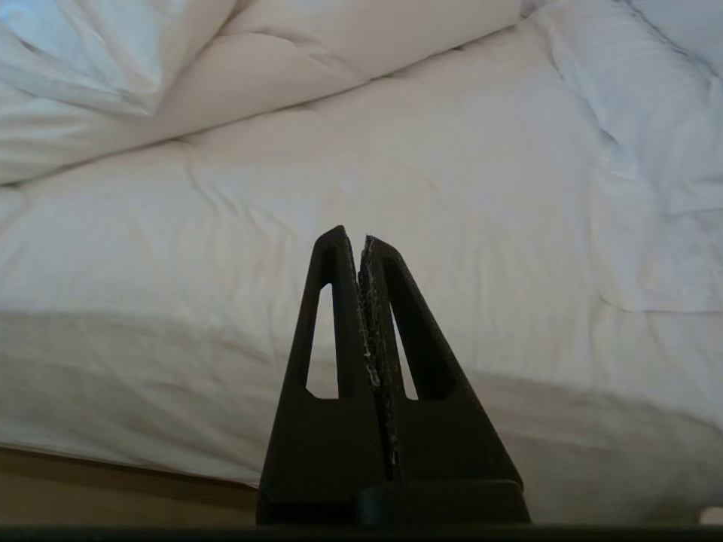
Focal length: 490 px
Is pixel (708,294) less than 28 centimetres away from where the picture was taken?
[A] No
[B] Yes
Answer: A
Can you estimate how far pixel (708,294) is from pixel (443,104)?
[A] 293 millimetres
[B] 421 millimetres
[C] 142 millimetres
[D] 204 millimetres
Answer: B
